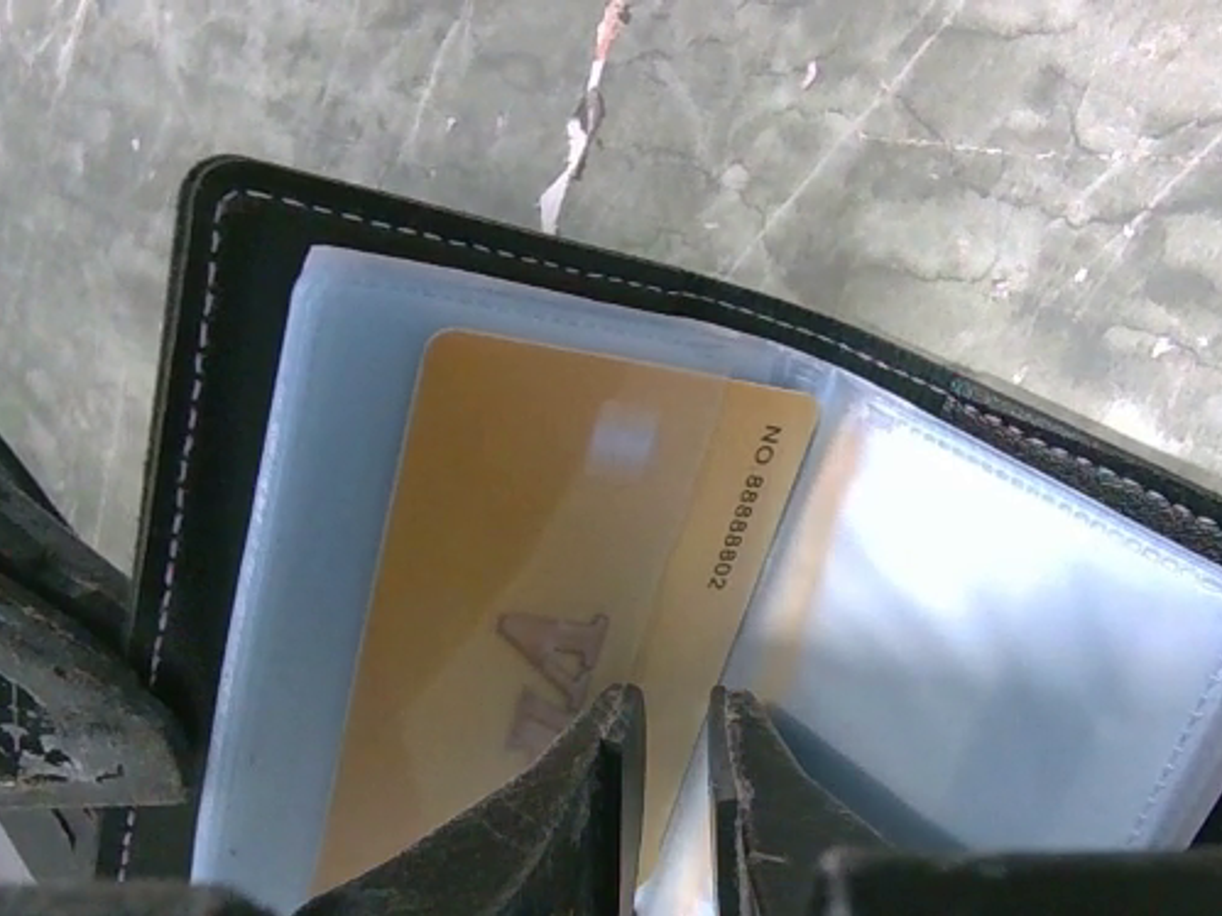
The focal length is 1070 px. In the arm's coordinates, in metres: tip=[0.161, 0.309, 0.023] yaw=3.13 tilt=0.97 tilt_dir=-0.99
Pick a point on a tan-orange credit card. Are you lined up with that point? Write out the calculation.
Tan-orange credit card: pixel (593, 478)
Spot straight below the gripper: (693, 711)
Offset right in the image: about 0.005 m, after correcting for the viewing angle (in raw pixels, the point is left of the landing spot)
Offset up in the image: about 0.033 m
Image right, in the arm's axes = (cos(yaw), sin(yaw)) = (cos(3.13), sin(3.13)) = (-1.000, 0.012)
Image up, in the arm's axes = (-sin(yaw), cos(yaw)) = (-0.012, -1.000)
Move = offset right * image right + offset up * image up = 0.005 * (-1.000, 0.012) + 0.033 * (-0.012, -1.000) = (-0.005, -0.033) m
Goal = tip + move = (0.161, 0.309) + (-0.005, -0.033) = (0.156, 0.276) m
Distance to move = sqrt((-0.005)^2 + (-0.033)^2) = 0.033 m
Lined up (within 0.02 m)? 0.033 >= 0.02, so no
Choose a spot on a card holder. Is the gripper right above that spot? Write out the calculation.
Card holder: pixel (297, 243)
Spot straight below the gripper: (693, 711)
Offset right in the image: about -0.004 m
Offset up in the image: about 0.057 m
Image right, in the arm's axes = (cos(yaw), sin(yaw)) = (cos(3.13), sin(3.13)) = (-1.000, 0.012)
Image up, in the arm's axes = (-sin(yaw), cos(yaw)) = (-0.012, -1.000)
Move = offset right * image right + offset up * image up = -0.004 * (-1.000, 0.012) + 0.057 * (-0.012, -1.000) = (0.003, -0.057) m
Goal = tip + move = (0.161, 0.309) + (0.003, -0.057) = (0.164, 0.252) m
Distance to move = sqrt(0.003^2 + (-0.057)^2) = 0.057 m
Lined up (within 0.02 m)? 0.057 >= 0.02, so no
